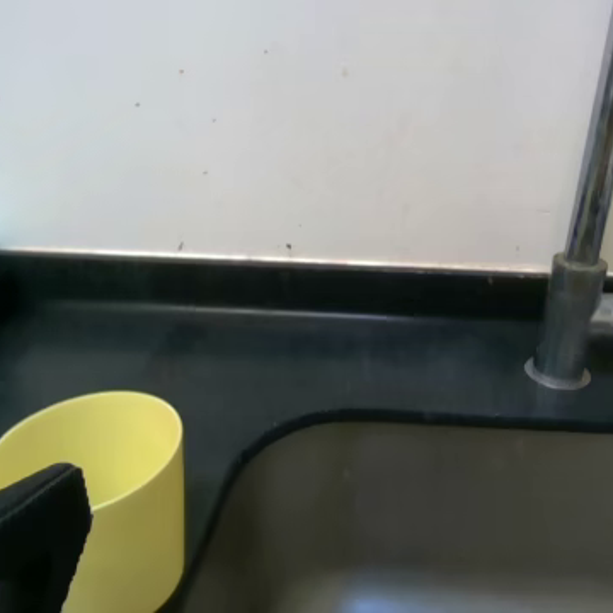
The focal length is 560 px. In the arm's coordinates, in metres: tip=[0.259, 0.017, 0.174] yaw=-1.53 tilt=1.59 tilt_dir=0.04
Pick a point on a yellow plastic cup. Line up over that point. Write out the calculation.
Yellow plastic cup: pixel (111, 431)
Going straight down, the gripper lands: below the picture
Offset right in the picture ≈ -0.123 m
Offset up in the picture ≈ 0.138 m
Picture right, in the arm's axes = (cos(yaw), sin(yaw)) = (cos(-1.53), sin(-1.53)) = (0.041, -0.999)
Picture up, in the arm's axes = (-sin(yaw), cos(yaw)) = (0.999, 0.041)
Move = offset right · picture right + offset up · picture up = -0.123 · (0.041, -0.999) + 0.138 · (0.999, 0.041) = (0.133, 0.129) m
New position = tip + move = (0.259, 0.017) + (0.133, 0.129) = (0.392, 0.146) m
Length of the move = √(0.133² + 0.129²) = 0.185 m
Lined up to begin with (within 0.02 m)? 0.185 ≥ 0.02, so no
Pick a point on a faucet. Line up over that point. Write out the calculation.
Faucet: pixel (588, 314)
Going straight down, the gripper lands: below the picture
Offset right in the picture ≈ 0.156 m
Offset up in the picture ≈ 0.284 m
Picture right, in the arm's axes = (cos(yaw), sin(yaw)) = (cos(-1.53), sin(-1.53)) = (0.041, -0.999)
Picture up, in the arm's axes = (-sin(yaw), cos(yaw)) = (0.999, 0.041)
Move = offset right · picture right + offset up · picture up = 0.156 · (0.041, -0.999) + 0.284 · (0.999, 0.041) = (0.290, -0.144) m
New position = tip + move = (0.259, 0.017) + (0.290, -0.144) = (0.549, -0.127) m
Length of the move = √(0.290² + (-0.144)²) = 0.324 m
Lined up to begin with (within 0.02 m)? 0.324 ≥ 0.02, so no
